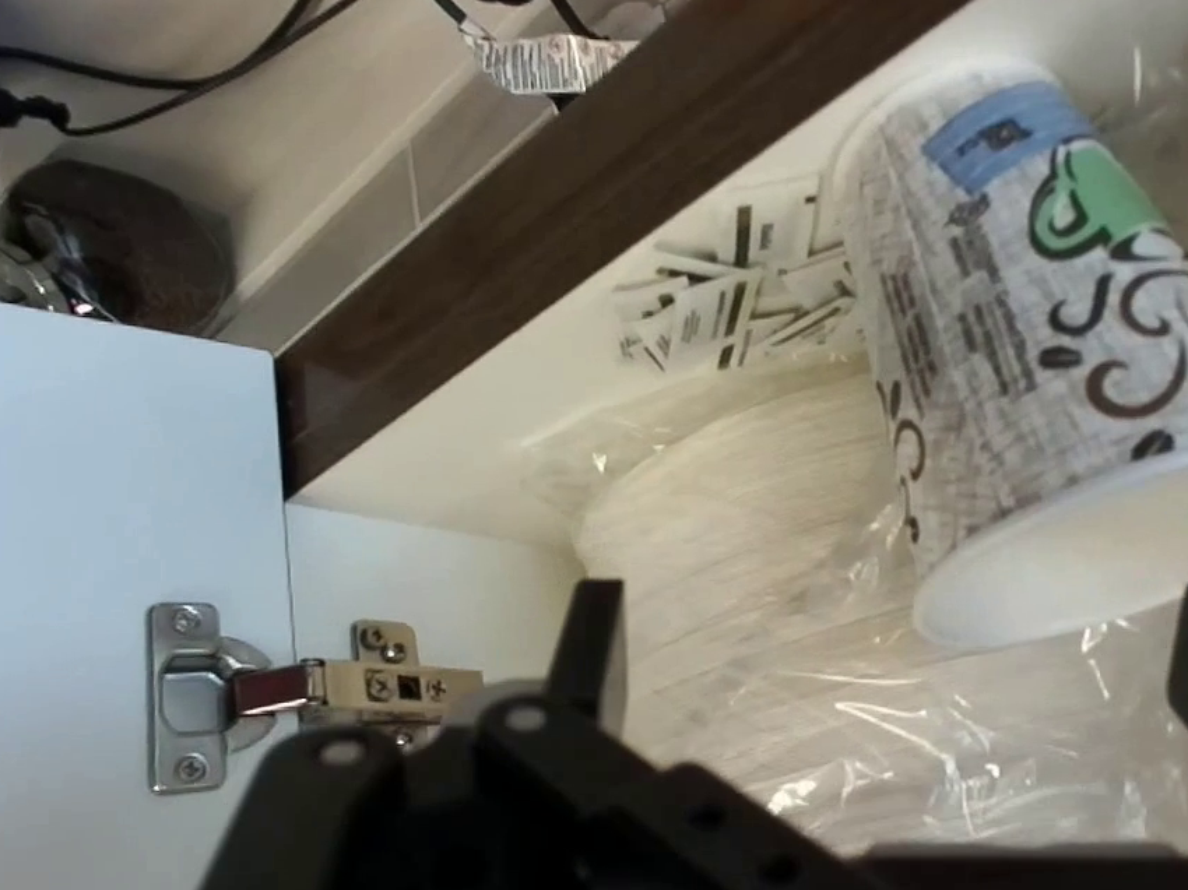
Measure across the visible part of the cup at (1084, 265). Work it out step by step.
Actual span: about 12.1 cm
Endpoints: (1048, 77), (1151, 607)
Span in pixels = sqrt((1151 - 1048)^2 + (607 - 77)^2) = 540 px
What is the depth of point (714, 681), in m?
0.32
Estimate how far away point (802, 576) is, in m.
0.31
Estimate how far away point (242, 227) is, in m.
1.15
